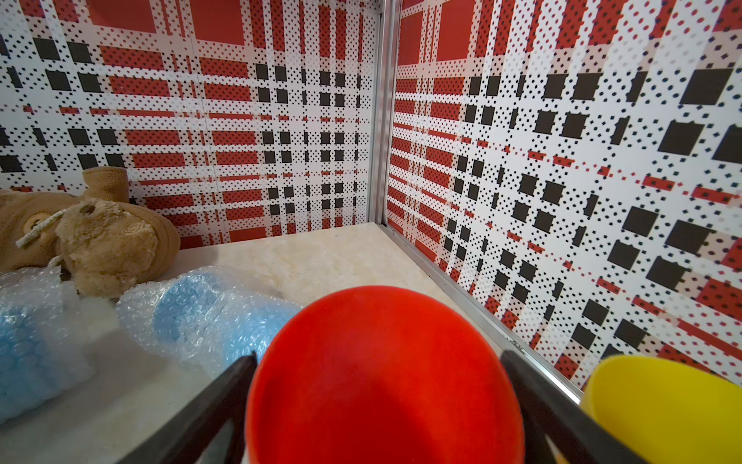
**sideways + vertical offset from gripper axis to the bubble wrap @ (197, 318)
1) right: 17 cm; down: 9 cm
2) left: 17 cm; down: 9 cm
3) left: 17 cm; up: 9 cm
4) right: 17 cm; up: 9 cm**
2)

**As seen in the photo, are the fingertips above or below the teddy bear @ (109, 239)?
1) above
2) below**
2)

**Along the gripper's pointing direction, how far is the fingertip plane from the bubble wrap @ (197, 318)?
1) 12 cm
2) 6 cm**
1)

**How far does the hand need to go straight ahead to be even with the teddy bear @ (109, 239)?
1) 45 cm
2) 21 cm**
2)

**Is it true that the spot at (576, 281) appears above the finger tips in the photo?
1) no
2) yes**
2)

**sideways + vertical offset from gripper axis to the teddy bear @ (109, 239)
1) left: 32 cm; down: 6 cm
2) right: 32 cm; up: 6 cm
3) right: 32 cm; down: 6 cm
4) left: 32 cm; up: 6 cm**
1)

